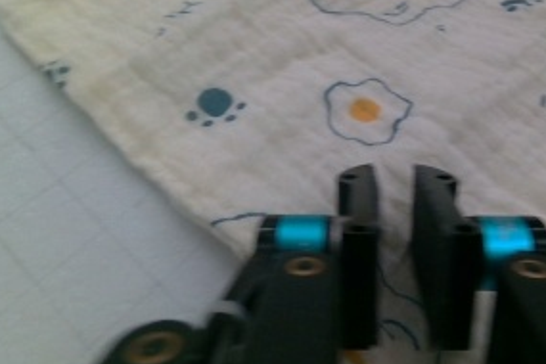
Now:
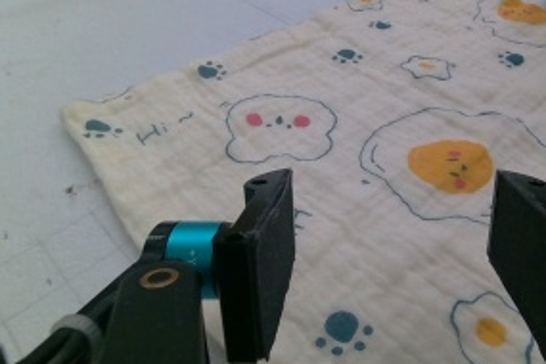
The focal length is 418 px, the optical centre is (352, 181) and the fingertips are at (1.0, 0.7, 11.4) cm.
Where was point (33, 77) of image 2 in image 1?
out of view
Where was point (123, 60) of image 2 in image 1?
out of view
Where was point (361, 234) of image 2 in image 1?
[250, 14]
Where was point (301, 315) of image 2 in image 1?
[173, 87]
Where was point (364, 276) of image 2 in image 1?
[246, 58]
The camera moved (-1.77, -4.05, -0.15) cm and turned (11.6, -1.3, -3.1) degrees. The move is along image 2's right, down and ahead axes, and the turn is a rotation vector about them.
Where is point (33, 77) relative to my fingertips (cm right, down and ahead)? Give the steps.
Same point in image 1: out of view, so can't triangulate
Depth: about 22.6 cm
Right of the camera: about -17.5 cm
Down from the camera: about -5.7 cm
Offset = (right, down, depth) - fingertips = (-17.5, -5.7, 22.6) - (1.0, 0.7, 11.4) = (-18.5, -6.4, 11.2) cm
Is that point where the fingertips would close? no
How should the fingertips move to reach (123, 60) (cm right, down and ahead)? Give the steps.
Same point in image 1: out of view, so can't triangulate
Depth: about 23.9 cm
Right of the camera: about -13.3 cm
Down from the camera: about -7.0 cm
Offset = (right, down, depth) - fingertips = (-13.3, -7.0, 23.9) - (1.0, 0.7, 11.4) = (-14.3, -7.7, 12.5) cm
Is that point where the fingertips would close? no
